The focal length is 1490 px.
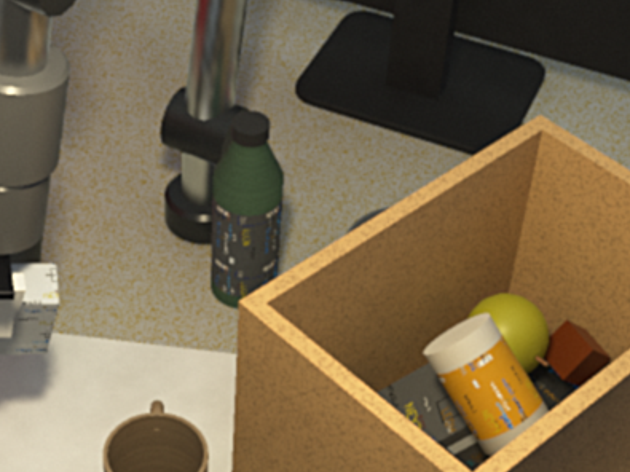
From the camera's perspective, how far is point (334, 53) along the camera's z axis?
59.62 inches

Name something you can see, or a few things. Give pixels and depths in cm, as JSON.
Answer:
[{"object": "bottle", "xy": [246, 212], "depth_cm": 118.3}]

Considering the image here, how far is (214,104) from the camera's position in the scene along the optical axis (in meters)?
1.227

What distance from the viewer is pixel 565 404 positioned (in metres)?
0.914

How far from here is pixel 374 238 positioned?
3.325ft

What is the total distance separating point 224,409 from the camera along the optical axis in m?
1.178

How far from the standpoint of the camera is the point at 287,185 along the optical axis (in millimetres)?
1377
